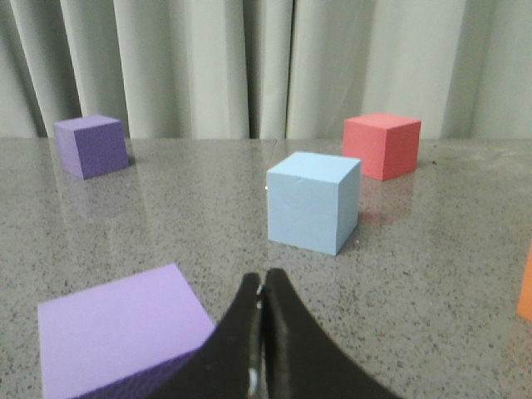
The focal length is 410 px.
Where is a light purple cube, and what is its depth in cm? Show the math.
Location: (91, 143)
Edges: (59, 152), (124, 140)
Span in pixels = √((124 − 59)² + (152 − 140)²) = 66 px
True span ≈ 7.9 cm
Distance = focal length × true span ÷ span in pixels = 410 × 7.9 ÷ 66 = 49.1 cm
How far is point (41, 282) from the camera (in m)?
0.30
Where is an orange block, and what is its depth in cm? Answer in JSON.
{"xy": [525, 301], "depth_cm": 24.5}
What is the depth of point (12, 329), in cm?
25.3
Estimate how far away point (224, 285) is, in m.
0.29
